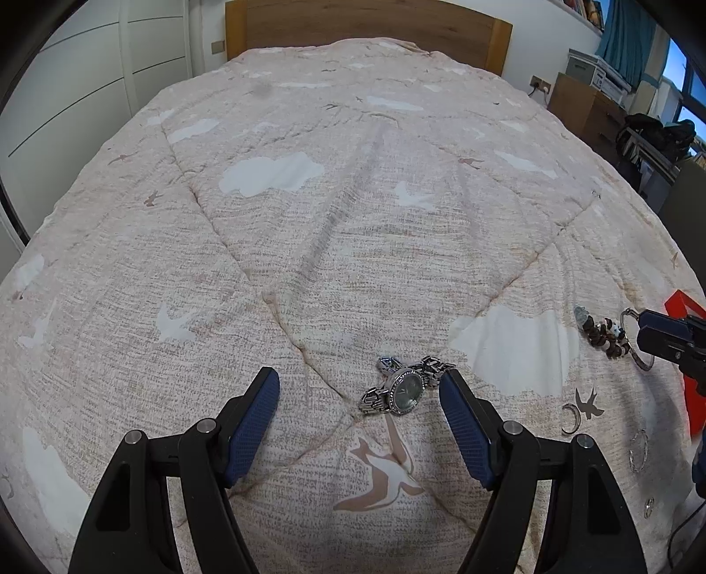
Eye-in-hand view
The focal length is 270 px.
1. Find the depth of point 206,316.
~14.0 cm
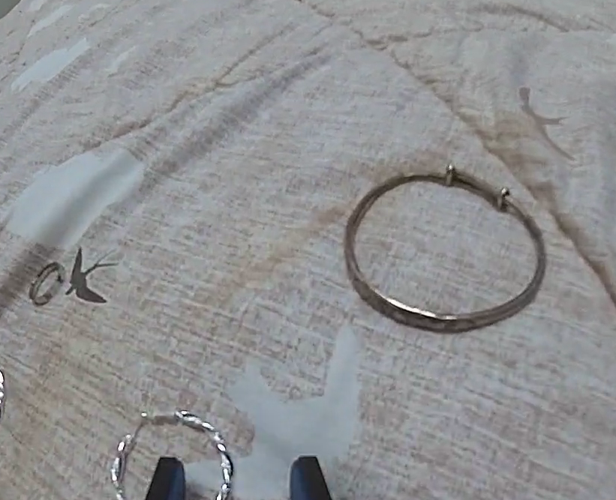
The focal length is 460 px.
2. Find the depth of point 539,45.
~23.2 cm
